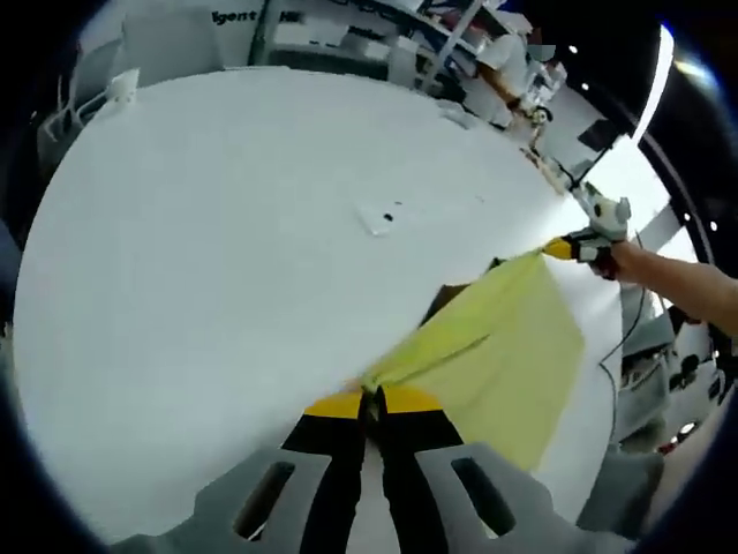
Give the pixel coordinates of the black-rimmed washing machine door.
No black-rimmed washing machine door in view, so I can't say.
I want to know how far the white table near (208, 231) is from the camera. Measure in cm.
Its depth is about 16.5 cm.
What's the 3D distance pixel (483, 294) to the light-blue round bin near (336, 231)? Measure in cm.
I can't answer that: there isn't a light-blue round bin in the photo.
